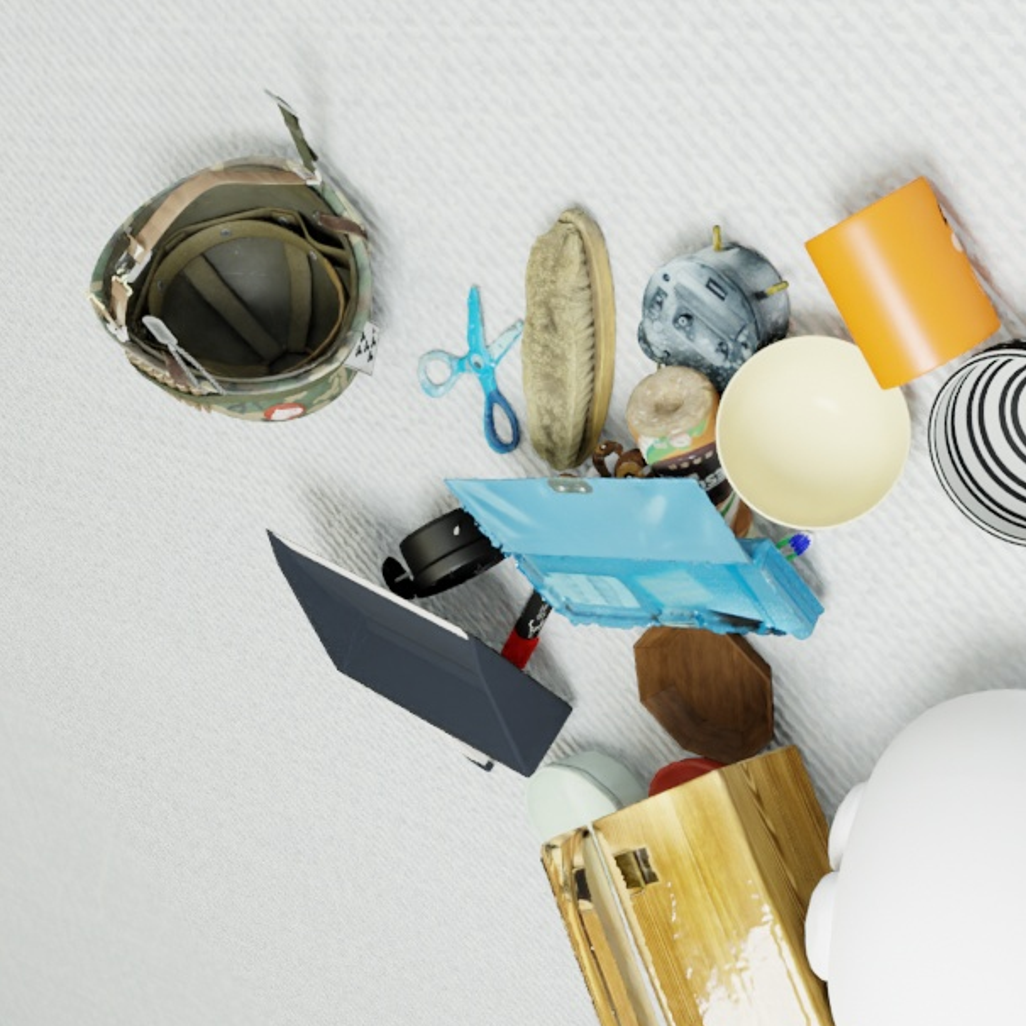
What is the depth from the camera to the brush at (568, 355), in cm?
108.3
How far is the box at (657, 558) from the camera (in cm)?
106.8
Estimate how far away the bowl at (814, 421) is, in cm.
97.3
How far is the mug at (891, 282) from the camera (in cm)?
90.3
